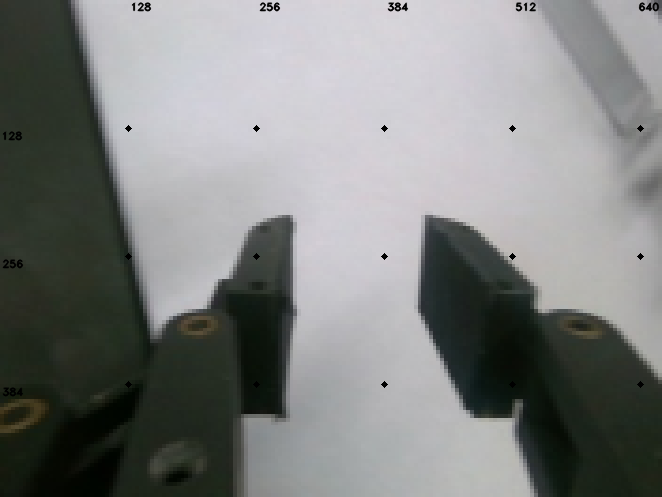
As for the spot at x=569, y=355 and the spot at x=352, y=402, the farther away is the spot at x=352, y=402.
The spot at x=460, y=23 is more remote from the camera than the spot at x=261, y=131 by 9.6 centimeters.
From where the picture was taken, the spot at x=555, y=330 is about 7.3 centimeters away.
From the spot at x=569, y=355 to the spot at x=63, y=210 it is 11.7 centimeters.
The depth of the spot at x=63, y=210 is 11.3 centimeters.
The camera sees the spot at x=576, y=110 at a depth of 30.7 centimeters.
